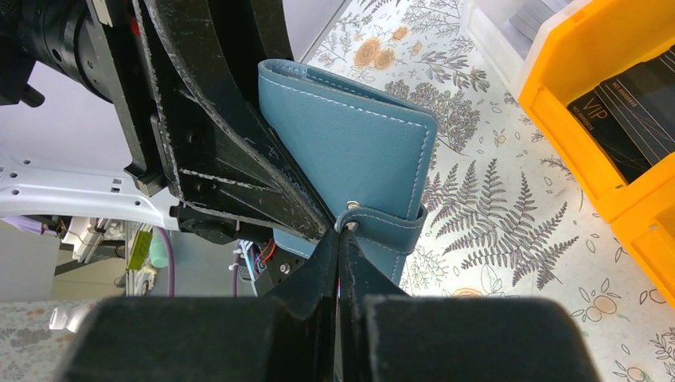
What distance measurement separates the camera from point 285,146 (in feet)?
0.49

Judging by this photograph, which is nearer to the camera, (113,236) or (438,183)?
(438,183)

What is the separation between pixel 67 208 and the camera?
1.213ft

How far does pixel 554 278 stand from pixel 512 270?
0.101ft

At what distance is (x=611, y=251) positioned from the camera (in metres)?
0.24

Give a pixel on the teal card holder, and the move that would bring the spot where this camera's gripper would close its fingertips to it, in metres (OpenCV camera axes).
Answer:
[351, 135], offset (0.005, -0.040, -0.023)

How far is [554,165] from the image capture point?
282 millimetres

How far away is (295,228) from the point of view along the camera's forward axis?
167 mm

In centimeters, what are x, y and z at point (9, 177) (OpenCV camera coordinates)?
(-33.8, -1.8, 34.7)

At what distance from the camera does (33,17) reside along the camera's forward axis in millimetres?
160

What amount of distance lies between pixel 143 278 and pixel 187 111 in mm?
816

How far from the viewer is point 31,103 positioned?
0.21m

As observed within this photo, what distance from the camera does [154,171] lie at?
165 millimetres

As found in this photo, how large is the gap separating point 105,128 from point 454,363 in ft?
2.47

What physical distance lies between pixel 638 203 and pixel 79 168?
1.646 ft

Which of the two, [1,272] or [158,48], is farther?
[1,272]

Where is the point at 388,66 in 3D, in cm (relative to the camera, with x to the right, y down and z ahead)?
(6.2, -16.8, 44.9)

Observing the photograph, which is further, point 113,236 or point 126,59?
point 113,236
